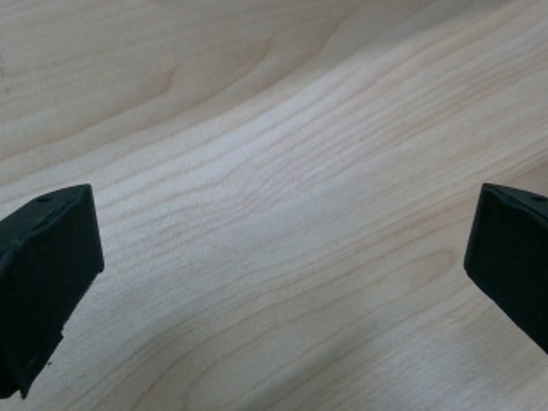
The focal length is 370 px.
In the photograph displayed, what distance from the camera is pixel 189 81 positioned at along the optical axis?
0.17 m

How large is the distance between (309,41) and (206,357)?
0.15m

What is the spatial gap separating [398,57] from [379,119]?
45 millimetres

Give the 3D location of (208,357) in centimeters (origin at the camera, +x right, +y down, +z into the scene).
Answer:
(-2.0, 4.6, 11.1)

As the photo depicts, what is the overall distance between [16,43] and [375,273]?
0.620 feet

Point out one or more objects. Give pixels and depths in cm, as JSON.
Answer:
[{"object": "table", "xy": [279, 129], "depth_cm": 15.7}]

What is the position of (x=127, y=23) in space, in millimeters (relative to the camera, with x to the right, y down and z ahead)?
(-74, -92, 183)

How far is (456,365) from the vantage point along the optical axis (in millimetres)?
117

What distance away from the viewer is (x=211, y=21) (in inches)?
7.45

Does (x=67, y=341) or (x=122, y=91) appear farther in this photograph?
(x=122, y=91)

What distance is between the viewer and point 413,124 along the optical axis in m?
0.17

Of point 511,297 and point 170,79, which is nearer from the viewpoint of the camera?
point 511,297

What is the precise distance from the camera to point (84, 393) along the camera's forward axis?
102mm

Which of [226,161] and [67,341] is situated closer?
[67,341]

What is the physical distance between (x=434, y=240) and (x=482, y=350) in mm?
39

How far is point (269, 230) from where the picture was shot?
13.4 centimetres

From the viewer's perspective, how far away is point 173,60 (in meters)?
0.17

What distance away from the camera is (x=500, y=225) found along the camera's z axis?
7.9cm
